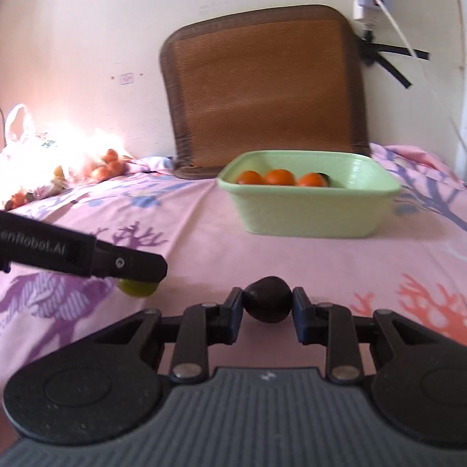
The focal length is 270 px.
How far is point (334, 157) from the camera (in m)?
0.354
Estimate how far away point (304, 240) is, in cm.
24.6
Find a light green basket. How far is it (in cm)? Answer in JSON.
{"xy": [348, 209], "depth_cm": 22.4}
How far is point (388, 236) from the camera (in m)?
0.249
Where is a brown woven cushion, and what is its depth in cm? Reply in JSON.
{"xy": [273, 78], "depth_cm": 44.4}
